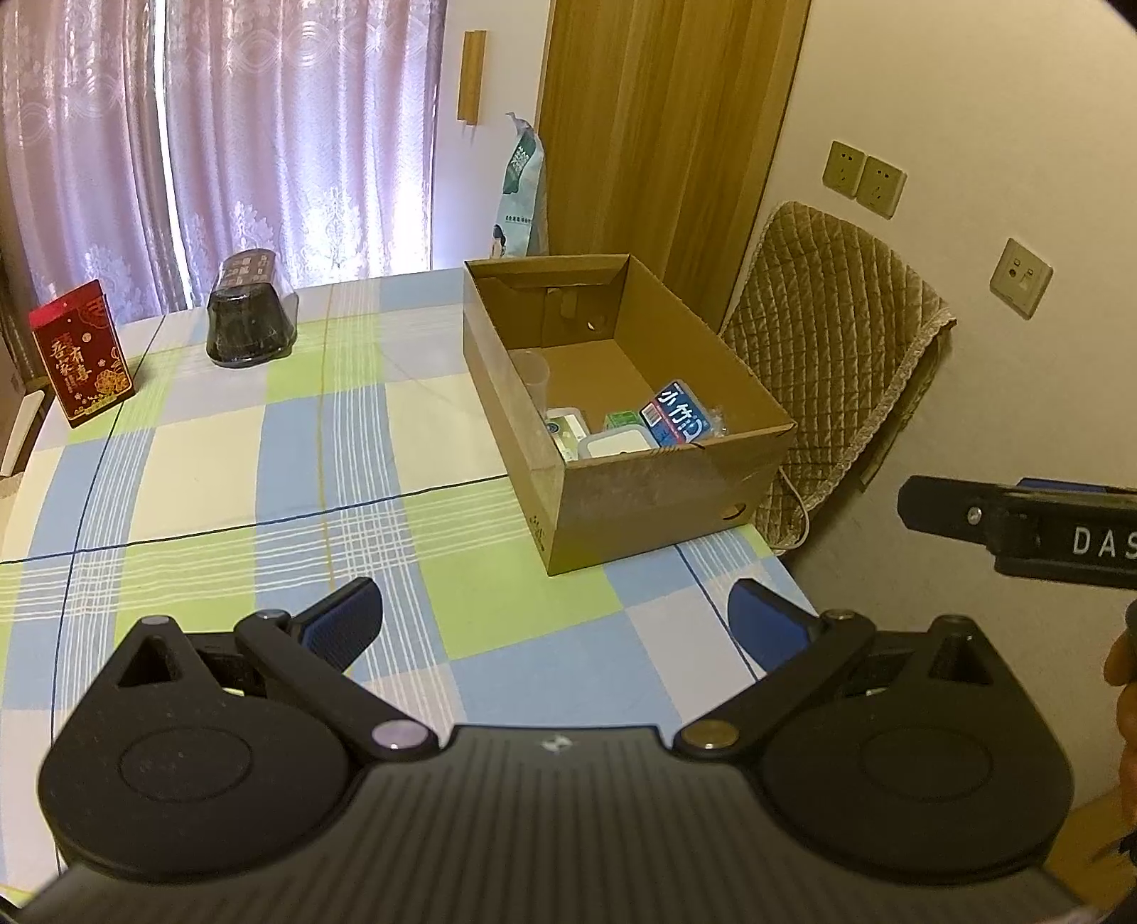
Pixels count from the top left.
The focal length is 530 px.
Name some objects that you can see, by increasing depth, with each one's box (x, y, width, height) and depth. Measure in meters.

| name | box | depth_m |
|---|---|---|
| white plastic container | [577, 424, 81, 34] | 0.447 |
| blue packaged item | [640, 380, 75, 66] | 0.466 |
| clear plastic cup | [509, 349, 41, 70] | 0.470 |
| black plastic container | [206, 249, 92, 119] | 0.566 |
| white green plastic bag | [490, 112, 58, 146] | 0.645 |
| beige wall socket | [856, 157, 50, 61] | 0.684 |
| brown cardboard box | [463, 255, 332, 319] | 0.706 |
| beige wall socket | [822, 141, 44, 57] | 0.751 |
| brown quilted chair | [722, 202, 233, 348] | 0.772 |
| light purple curtain | [166, 0, 279, 304] | 1.187 |

